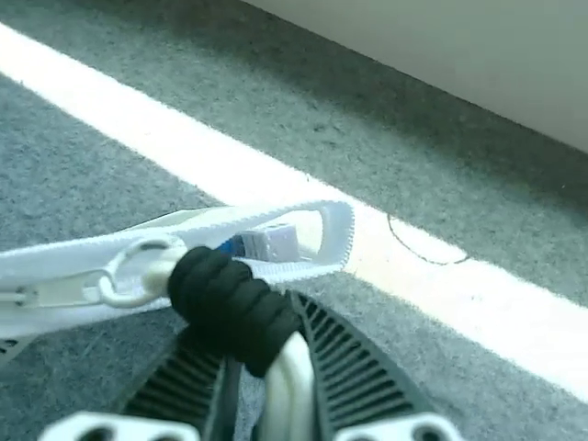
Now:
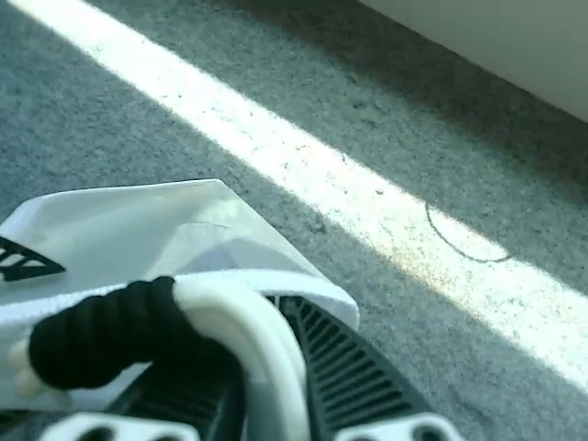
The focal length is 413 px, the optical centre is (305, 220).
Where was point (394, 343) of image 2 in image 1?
hidden
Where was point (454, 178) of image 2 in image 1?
[412, 189]
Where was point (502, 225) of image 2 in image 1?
[458, 228]
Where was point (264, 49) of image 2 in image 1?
[227, 82]
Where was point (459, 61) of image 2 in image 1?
[410, 80]
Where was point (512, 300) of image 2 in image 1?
[473, 298]
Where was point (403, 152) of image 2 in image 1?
[363, 169]
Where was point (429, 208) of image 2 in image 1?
[390, 218]
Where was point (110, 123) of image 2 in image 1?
[83, 163]
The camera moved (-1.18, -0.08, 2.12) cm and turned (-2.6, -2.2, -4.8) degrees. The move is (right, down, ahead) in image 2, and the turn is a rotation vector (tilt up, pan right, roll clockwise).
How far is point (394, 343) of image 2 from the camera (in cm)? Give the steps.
Same point in image 1: hidden, so can't triangulate
Depth ≈ 28.6 cm
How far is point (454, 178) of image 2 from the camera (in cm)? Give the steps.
Same point in image 1: (412, 189)
Lens distortion: small
Without the rotation = (412, 189) rotated by (2.6, 2.2, 4.8) degrees = (433, 180)
Parallax in x = 433 - 454 = -21 px
Pixels from centre = 433 - 305 = 128 px
Depth = (focal length · move right - pixels from centre · move ahead) / parallax = (413 · (-1.18) - 128 · 2.12) / (-21) = (-487.34 - 271.36) / (-21) = -758.7 / (-21) = 36.1 cm
